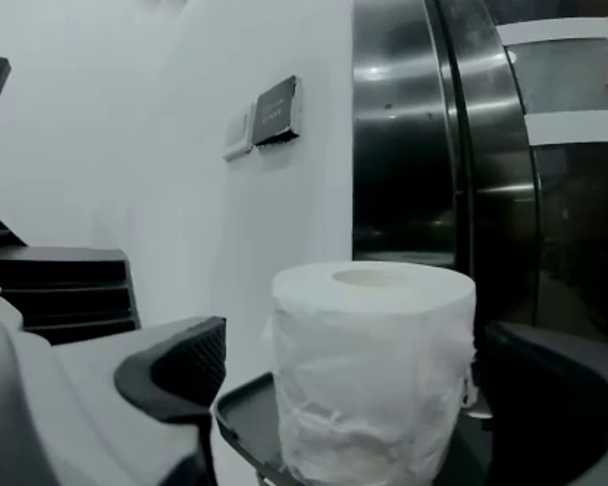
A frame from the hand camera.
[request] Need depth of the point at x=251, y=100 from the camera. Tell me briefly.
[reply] About 347 millimeters from the camera.
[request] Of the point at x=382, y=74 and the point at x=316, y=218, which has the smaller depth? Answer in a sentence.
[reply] The point at x=382, y=74 is closest.
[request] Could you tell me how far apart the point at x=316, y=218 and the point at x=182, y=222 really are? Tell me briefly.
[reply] approx 429 millimeters
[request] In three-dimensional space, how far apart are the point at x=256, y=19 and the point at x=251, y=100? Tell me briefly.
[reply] Estimated: 269 millimeters.
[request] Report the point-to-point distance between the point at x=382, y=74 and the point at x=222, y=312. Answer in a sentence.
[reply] My estimate is 430 millimeters.
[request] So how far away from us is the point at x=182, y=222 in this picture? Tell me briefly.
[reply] Estimated at 538 millimeters.
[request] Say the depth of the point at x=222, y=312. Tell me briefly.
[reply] Looks like 408 millimeters.
